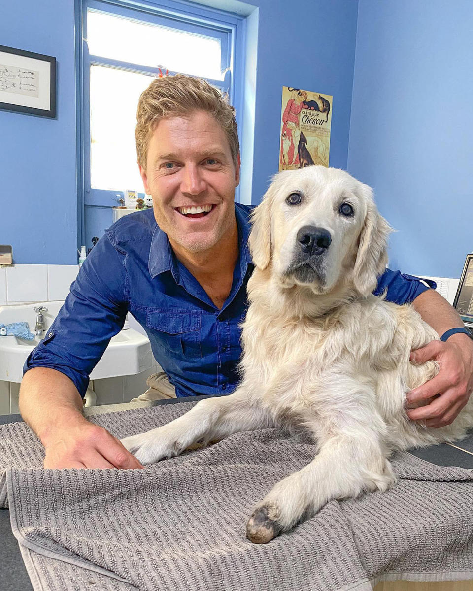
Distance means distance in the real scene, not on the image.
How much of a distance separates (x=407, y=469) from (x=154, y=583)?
530 mm

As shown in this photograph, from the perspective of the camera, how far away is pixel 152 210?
1458 mm

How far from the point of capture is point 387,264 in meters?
1.06

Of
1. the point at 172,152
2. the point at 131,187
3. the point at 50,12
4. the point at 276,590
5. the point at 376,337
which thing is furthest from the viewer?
the point at 131,187

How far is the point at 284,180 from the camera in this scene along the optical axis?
44.2 inches

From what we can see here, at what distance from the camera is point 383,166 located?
2859 mm

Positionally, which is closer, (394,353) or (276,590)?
(276,590)

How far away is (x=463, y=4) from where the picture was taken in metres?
2.31

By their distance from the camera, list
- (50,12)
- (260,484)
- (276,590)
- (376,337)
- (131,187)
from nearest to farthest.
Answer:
(276,590) → (260,484) → (376,337) → (50,12) → (131,187)

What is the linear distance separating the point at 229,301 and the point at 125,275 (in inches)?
11.8

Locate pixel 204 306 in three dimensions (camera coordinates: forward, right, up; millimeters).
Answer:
(1277, -89, -30)

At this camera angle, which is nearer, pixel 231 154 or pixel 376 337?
pixel 376 337

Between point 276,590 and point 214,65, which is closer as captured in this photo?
point 276,590

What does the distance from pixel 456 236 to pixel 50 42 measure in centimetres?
226

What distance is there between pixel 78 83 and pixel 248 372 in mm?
2163

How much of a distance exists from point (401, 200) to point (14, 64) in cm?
217

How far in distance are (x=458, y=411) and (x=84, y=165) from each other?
2.31m

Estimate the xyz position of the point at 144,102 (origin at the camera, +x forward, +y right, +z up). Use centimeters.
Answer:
(124, -25, 53)

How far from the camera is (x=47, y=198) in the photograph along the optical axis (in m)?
2.31

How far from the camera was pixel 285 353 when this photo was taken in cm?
95

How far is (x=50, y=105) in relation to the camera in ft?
7.36

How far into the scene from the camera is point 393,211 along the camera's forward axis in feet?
9.09

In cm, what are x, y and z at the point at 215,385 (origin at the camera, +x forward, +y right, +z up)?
(134, -6, -26)
